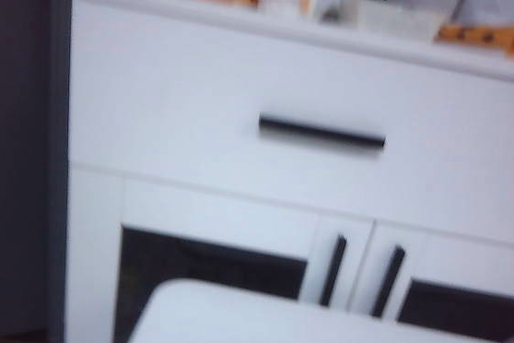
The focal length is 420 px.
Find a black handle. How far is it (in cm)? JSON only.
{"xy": [367, 142], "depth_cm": 49.0}
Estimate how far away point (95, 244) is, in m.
0.580
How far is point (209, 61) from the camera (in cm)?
48.1
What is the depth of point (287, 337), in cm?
47.8
